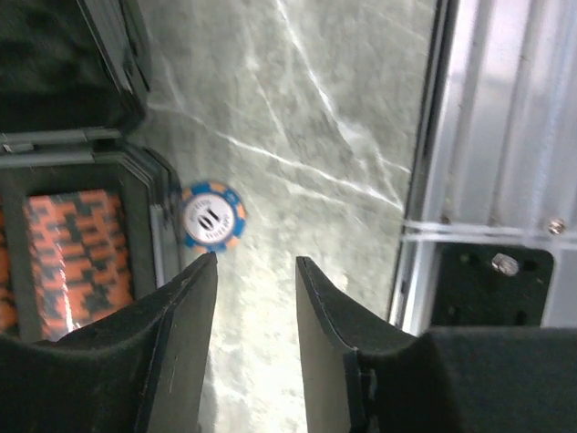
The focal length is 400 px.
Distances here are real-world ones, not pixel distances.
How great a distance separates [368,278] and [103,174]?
15.5cm

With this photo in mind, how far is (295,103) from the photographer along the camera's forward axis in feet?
0.712

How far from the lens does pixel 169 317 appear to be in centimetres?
8.5

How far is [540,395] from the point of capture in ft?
0.102

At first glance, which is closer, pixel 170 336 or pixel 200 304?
pixel 170 336

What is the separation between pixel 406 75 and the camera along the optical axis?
0.721 feet

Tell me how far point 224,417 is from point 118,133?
182 millimetres

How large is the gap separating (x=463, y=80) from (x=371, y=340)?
0.196 metres

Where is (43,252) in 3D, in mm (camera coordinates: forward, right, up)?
(150, -96, -14)

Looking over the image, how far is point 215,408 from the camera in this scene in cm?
24.0

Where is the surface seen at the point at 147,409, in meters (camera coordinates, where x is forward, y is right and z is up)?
(0.068, -0.025, -0.034)

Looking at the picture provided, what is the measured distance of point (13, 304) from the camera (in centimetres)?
16.3

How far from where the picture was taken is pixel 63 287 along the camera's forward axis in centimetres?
15.1

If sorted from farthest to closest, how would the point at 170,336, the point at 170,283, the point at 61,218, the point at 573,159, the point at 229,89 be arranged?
the point at 573,159
the point at 229,89
the point at 61,218
the point at 170,283
the point at 170,336

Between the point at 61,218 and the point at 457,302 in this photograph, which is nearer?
the point at 61,218

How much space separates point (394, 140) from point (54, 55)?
17.0 centimetres

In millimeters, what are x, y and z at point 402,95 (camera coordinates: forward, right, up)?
(221, 63, 67)

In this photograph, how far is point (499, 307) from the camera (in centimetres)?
23.8

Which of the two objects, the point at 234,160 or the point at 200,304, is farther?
the point at 234,160

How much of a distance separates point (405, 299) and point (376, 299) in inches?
0.70

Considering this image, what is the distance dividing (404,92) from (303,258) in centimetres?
12.5

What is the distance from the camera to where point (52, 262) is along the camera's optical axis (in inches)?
5.91

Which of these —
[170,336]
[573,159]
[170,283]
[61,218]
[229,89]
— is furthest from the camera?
[573,159]
